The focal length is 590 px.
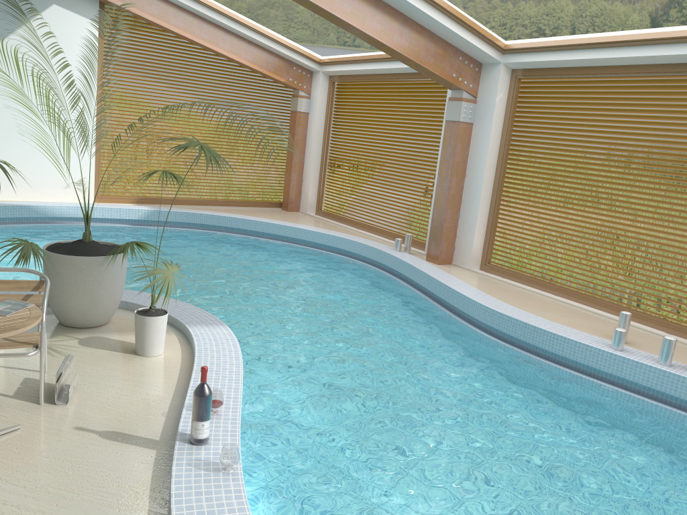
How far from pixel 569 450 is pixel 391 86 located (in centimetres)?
840

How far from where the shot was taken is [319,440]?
4092mm

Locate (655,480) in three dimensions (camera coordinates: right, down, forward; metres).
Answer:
(2.13, 1.53, 4.07)

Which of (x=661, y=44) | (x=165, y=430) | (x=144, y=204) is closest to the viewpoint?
(x=165, y=430)

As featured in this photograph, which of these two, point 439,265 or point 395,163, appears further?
point 395,163

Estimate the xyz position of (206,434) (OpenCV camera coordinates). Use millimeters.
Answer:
(-744, 963, 3240)

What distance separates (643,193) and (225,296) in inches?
207

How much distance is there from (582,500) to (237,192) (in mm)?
16168

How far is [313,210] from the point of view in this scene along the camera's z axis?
13.2 meters

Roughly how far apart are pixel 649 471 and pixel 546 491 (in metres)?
0.95

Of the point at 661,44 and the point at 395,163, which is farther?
the point at 395,163

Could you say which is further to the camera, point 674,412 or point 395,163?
point 395,163

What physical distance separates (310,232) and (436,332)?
4.48m

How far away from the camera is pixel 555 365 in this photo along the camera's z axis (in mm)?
6100

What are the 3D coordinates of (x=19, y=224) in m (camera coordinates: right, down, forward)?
(-5.41, -0.54, 9.94)

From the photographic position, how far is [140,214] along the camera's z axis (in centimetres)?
1093

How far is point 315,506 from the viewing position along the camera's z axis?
3.37m

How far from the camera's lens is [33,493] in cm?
281

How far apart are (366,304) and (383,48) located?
11.3 ft

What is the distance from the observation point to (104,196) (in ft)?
37.9

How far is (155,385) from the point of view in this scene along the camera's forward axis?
13.3ft

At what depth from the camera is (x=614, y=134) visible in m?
7.64

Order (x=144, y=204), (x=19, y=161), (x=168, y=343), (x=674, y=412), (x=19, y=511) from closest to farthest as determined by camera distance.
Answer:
(x=19, y=511) < (x=168, y=343) < (x=674, y=412) < (x=19, y=161) < (x=144, y=204)
